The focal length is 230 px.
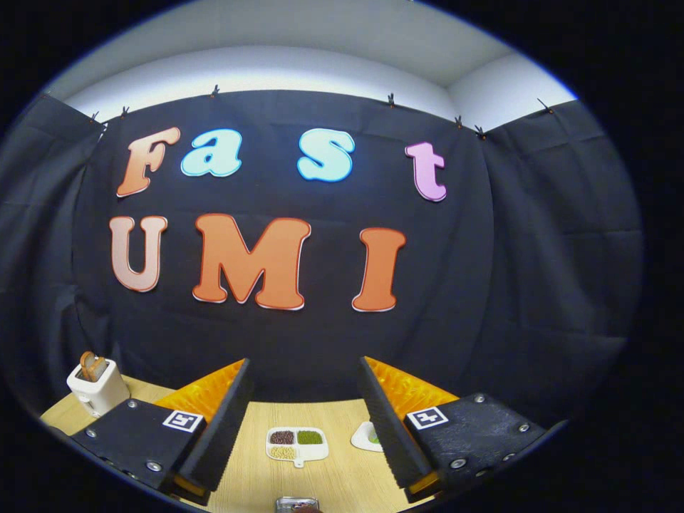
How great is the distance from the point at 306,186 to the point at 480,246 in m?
0.66

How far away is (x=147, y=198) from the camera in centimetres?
55.7

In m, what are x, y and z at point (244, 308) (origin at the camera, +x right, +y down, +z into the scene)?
(-0.282, 0.173, 0.621)

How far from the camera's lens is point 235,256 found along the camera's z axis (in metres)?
0.61

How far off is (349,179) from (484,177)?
587mm

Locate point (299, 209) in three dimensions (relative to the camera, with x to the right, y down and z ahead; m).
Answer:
(-0.118, -0.154, 0.646)

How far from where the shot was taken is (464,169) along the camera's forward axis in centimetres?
76.2

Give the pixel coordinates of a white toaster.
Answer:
[98, 385]

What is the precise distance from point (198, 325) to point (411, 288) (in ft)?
2.24

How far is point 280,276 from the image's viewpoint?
0.64m

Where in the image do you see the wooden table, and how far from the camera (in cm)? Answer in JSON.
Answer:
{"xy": [336, 420], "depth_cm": 51.4}

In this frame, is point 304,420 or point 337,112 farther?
point 337,112

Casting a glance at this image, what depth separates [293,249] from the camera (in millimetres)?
643

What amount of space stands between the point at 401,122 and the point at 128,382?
4.804 ft

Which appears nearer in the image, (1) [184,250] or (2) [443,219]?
(1) [184,250]

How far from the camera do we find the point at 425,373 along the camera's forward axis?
0.74m

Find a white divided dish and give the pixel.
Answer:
(296, 444)

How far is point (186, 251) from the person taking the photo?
587mm

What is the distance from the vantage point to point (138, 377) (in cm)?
53.0

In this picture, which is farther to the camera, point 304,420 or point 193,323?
point 193,323
